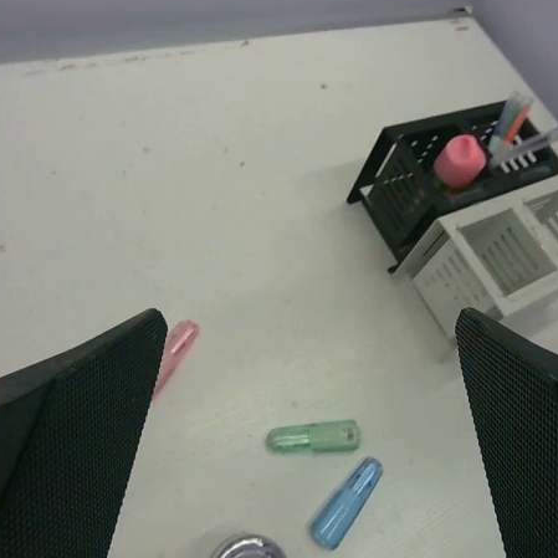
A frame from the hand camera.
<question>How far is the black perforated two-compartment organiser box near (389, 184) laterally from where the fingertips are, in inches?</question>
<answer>2.8 in right.</answer>
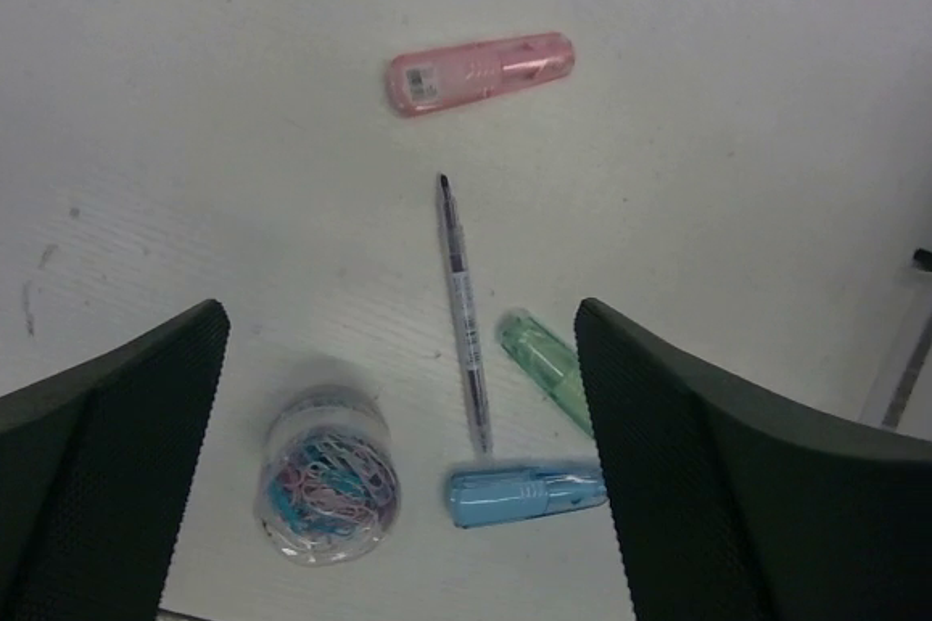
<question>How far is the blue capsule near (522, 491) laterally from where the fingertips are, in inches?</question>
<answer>2.2 in right.</answer>
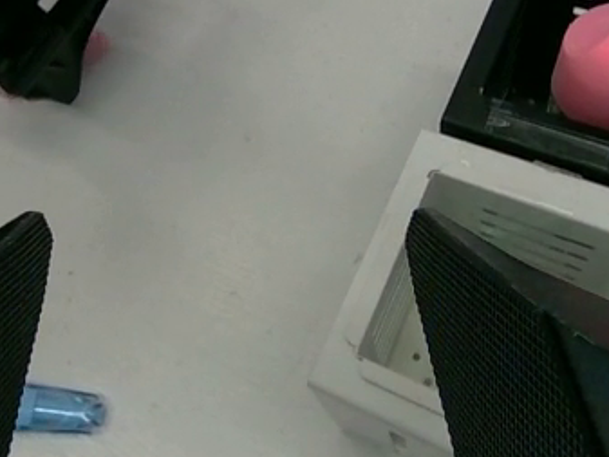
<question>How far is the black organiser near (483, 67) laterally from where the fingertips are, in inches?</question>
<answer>3.9 in right.</answer>
